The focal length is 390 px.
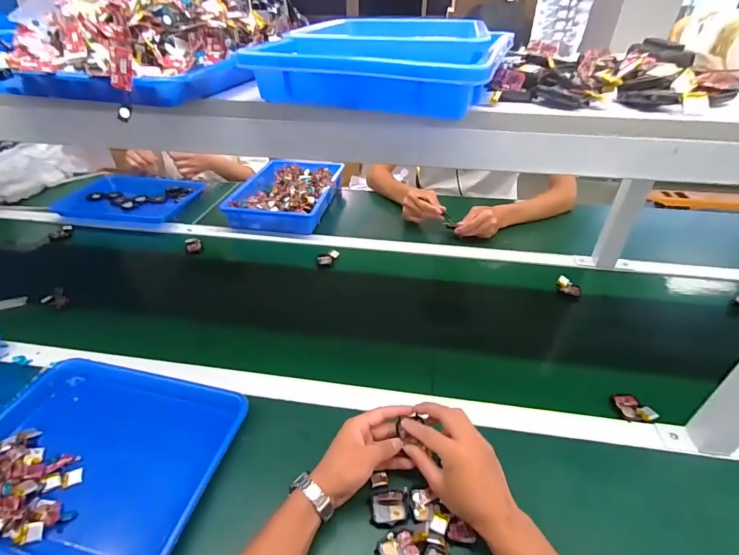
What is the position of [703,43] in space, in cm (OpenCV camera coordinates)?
(43.1, -30.1, 50.3)

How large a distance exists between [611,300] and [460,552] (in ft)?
2.665

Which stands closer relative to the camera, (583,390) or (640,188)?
(640,188)

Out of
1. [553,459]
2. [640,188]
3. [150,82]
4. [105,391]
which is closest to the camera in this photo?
[150,82]

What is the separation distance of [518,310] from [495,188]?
0.384 m

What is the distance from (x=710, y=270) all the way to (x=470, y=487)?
2.210 feet

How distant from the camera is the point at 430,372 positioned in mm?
1352

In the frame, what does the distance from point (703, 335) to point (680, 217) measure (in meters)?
1.583

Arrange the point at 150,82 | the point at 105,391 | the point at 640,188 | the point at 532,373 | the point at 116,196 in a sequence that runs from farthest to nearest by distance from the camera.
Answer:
the point at 532,373 → the point at 116,196 → the point at 640,188 → the point at 105,391 → the point at 150,82

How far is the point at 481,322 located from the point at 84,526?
3.548 ft

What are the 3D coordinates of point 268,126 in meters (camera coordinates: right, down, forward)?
(-0.107, -0.159, 0.412)

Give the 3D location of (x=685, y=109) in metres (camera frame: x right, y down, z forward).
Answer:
(0.276, -0.146, 0.340)

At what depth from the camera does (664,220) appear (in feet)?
6.839

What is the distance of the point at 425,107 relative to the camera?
0.325 m

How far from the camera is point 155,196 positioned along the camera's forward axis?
1058mm

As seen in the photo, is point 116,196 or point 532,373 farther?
point 532,373

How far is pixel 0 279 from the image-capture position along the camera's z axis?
4.390 feet

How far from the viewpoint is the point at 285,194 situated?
1.011m

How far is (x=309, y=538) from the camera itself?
41.1cm

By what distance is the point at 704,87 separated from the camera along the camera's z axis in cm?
37.5

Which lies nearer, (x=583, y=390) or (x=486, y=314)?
(x=583, y=390)

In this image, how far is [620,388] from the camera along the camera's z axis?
1.025 metres

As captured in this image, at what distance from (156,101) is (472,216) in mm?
726
